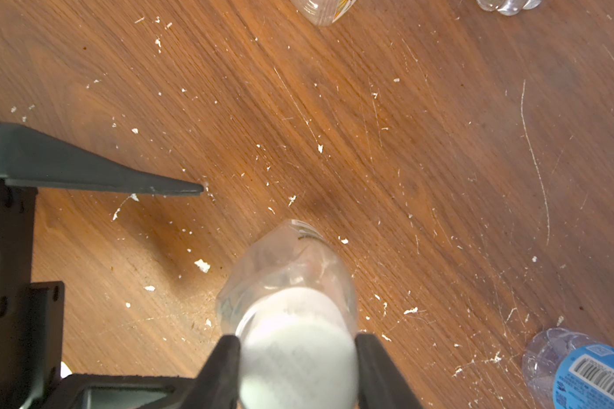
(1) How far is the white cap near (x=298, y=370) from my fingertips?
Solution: Looks like 0.009 metres.
